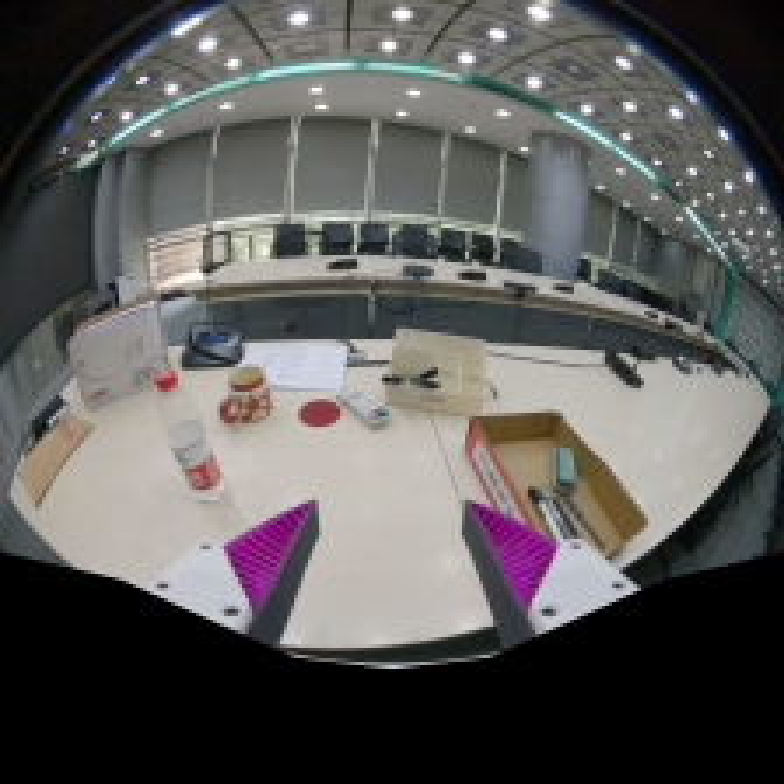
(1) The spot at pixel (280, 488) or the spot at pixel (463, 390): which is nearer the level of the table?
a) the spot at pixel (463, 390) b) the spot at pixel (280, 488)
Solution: b
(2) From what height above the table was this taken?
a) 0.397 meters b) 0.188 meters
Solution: a
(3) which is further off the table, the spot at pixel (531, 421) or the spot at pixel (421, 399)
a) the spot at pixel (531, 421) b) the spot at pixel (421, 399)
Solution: a
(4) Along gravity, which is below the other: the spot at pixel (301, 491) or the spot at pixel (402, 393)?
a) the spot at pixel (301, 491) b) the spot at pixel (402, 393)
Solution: a
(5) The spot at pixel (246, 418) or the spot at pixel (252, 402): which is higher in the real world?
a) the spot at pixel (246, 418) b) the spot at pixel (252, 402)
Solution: b
